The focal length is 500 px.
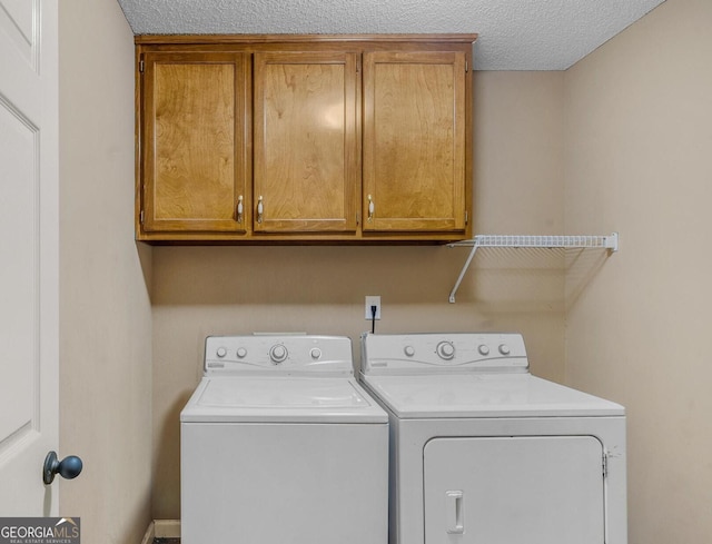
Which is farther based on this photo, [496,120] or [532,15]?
[496,120]

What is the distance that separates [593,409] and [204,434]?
120cm

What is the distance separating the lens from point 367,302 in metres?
2.51

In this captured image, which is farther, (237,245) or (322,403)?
(237,245)

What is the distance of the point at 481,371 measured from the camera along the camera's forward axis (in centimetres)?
225

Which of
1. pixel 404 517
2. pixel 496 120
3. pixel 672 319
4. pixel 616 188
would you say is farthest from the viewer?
pixel 496 120

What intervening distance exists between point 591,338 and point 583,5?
1.41m

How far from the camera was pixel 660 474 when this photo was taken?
186cm

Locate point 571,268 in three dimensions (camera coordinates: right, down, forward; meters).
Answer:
(1.08, -0.02, 2.52)

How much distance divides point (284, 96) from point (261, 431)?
1.37 metres

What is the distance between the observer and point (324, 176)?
2160 mm

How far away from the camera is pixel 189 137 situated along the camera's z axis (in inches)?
84.3

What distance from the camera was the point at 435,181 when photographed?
218 cm

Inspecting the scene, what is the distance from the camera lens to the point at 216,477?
1521 millimetres

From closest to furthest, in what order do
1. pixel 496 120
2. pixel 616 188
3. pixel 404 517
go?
pixel 404 517 < pixel 616 188 < pixel 496 120

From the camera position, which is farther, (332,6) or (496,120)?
(496,120)

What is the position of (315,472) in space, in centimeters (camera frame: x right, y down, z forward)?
(-12, 61, 153)

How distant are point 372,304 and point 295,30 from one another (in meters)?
1.28

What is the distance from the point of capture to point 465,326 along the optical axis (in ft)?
8.37

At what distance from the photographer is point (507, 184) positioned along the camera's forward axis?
2.57 metres

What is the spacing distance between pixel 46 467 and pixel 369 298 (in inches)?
69.2

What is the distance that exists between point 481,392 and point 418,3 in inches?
58.0

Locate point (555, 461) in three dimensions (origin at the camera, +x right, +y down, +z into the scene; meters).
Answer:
(0.61, 0.57, 1.54)
